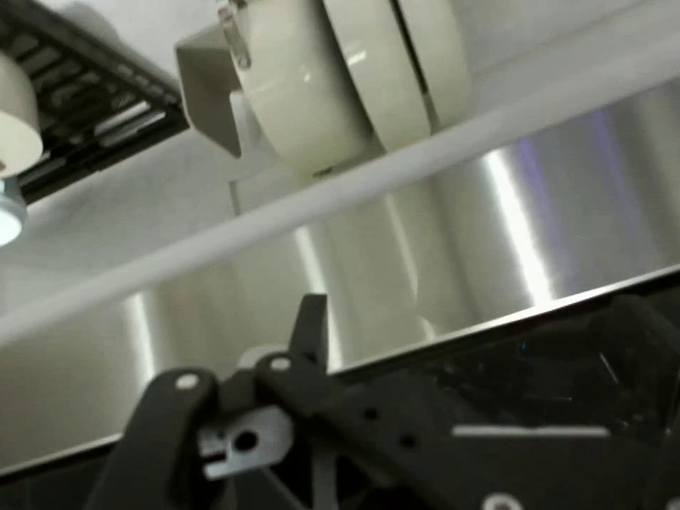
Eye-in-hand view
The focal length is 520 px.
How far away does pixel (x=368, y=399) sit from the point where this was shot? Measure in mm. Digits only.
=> 94
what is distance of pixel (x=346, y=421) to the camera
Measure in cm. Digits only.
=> 8.9
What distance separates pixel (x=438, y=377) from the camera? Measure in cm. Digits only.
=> 23.3
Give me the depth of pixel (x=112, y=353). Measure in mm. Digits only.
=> 308
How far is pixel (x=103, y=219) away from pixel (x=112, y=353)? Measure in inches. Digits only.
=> 36.5
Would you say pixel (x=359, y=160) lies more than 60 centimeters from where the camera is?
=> yep
